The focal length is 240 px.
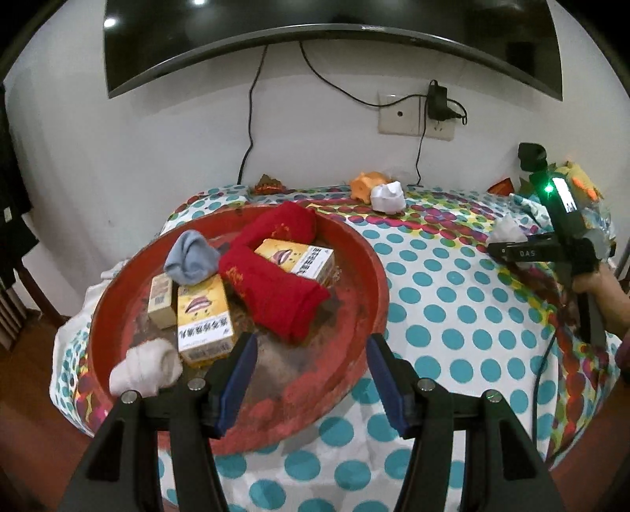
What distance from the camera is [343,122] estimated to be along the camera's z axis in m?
0.40

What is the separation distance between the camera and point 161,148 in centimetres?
41.2

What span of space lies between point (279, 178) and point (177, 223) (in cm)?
22.6

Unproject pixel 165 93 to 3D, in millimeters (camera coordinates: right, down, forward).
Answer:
(-302, -371, 329)

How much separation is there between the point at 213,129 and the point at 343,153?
270 millimetres

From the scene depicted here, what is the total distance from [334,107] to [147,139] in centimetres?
41.2

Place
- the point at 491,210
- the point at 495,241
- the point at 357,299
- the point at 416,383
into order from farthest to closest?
1. the point at 491,210
2. the point at 495,241
3. the point at 357,299
4. the point at 416,383

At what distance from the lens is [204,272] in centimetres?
21.9

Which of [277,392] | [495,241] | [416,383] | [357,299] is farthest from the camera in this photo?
[495,241]

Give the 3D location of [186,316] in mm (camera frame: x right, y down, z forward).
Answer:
(-113, 40, 196)

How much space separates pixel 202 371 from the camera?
0.609ft

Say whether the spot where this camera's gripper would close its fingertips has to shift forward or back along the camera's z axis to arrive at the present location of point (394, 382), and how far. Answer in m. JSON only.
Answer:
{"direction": "back", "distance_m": 0.053}

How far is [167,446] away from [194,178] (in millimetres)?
513

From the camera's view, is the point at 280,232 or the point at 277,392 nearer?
the point at 277,392

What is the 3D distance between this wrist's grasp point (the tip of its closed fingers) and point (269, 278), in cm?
8.6

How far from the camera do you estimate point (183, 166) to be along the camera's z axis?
446 mm

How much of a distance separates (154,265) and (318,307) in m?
0.25

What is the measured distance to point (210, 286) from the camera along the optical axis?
0.739 ft

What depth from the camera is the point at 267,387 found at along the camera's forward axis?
0.574ft

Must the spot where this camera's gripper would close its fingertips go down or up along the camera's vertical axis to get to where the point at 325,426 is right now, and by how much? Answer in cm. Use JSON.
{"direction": "down", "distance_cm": 7.7}

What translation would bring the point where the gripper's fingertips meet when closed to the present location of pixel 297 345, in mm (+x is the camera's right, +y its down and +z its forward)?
(-11, 29, 75)

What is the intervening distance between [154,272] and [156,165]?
1.020 ft

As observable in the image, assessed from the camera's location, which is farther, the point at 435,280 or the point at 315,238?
the point at 315,238

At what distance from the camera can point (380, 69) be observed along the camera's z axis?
317 millimetres

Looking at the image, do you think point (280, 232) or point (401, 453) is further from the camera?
point (280, 232)

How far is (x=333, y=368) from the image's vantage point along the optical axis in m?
0.18

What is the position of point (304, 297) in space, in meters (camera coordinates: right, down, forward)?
(-0.005, 0.021, 0.193)
